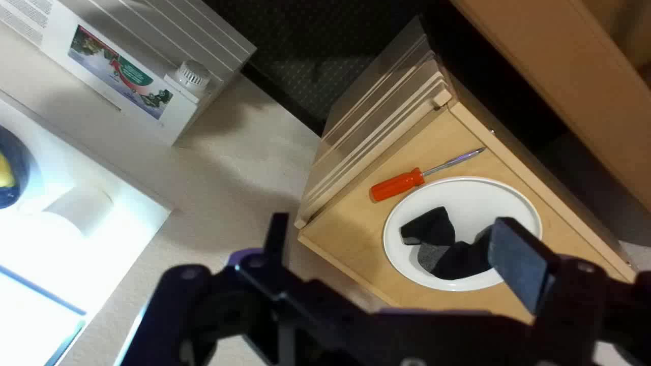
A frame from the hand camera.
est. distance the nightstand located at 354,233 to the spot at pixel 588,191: 67.5 centimeters
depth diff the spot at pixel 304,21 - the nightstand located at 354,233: 50.4 centimeters
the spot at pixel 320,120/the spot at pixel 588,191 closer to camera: The spot at pixel 588,191
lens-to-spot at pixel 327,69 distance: 129.6 centimeters
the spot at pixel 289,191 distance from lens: 103.8 centimeters
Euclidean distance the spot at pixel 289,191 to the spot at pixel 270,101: 40.9 centimeters
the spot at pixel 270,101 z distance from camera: 129.0 centimeters
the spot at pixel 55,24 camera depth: 69.3 centimeters
